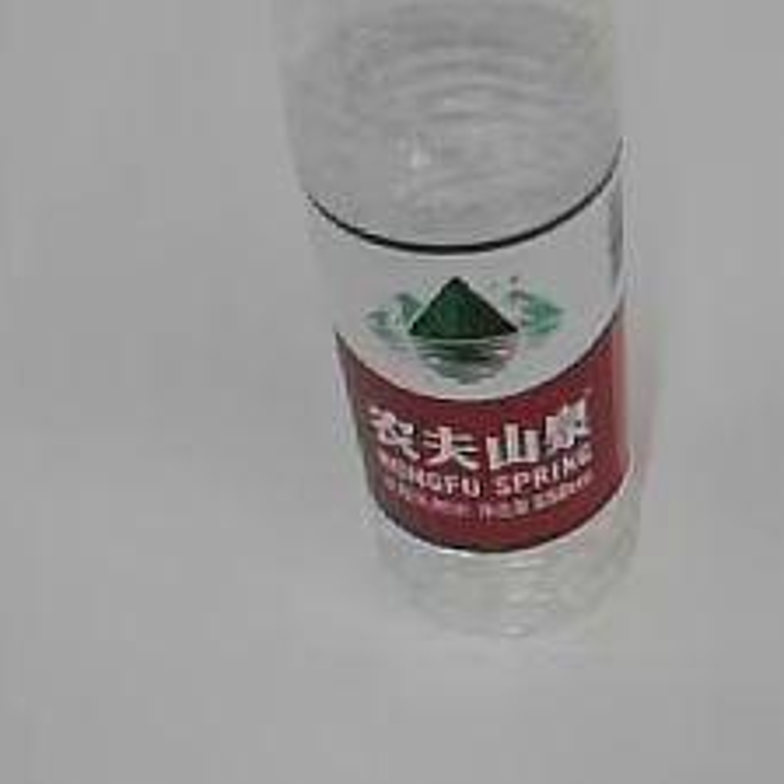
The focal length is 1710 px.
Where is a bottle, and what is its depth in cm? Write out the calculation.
Pixel: (453, 106)
Edge pixels: (318, 241), (621, 209)
Size in pixels = √((621 − 318)² + (241 − 209)²) = 305 px
True size ≈ 5.9 cm
Depth = focal length × true size / size in pixels = 1710 × 5.9 / 305 = 33.1 cm
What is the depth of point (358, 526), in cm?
44.1
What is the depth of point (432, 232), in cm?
31.8
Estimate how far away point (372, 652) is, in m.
0.417
